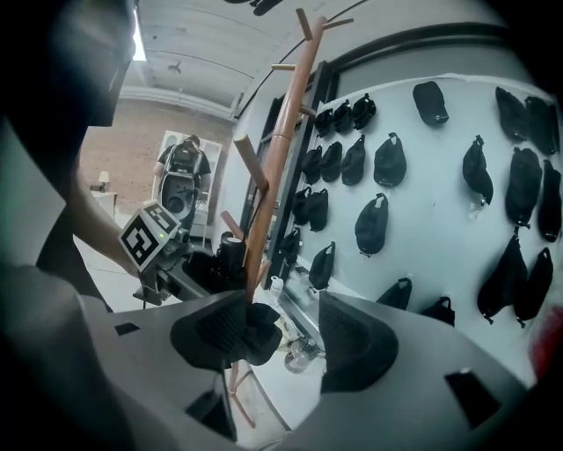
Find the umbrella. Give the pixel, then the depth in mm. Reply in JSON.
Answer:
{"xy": [250, 331], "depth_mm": 192}

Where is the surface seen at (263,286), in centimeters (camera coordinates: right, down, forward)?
(-16.3, 52.7, 108.9)

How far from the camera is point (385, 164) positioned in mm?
461

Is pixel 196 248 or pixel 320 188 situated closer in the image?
pixel 196 248

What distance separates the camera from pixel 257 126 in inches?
60.26

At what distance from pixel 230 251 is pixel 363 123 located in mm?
859

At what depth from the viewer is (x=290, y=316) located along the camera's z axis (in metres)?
0.830

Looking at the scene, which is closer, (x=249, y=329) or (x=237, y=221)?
(x=249, y=329)

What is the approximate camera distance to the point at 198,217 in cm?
220.3

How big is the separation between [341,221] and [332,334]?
2.303 feet

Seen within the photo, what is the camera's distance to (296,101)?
18.2cm

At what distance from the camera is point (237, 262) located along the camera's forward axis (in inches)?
7.97

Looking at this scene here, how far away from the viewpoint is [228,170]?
187.5cm

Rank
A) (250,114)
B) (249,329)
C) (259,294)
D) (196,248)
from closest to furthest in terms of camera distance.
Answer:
1. (249,329)
2. (196,248)
3. (259,294)
4. (250,114)

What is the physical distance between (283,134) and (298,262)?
2.846ft

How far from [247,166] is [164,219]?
15.4 centimetres

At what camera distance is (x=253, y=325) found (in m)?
0.201

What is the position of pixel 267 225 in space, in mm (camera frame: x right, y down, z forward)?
(-24, 0, 225)

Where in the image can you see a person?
(204, 164)
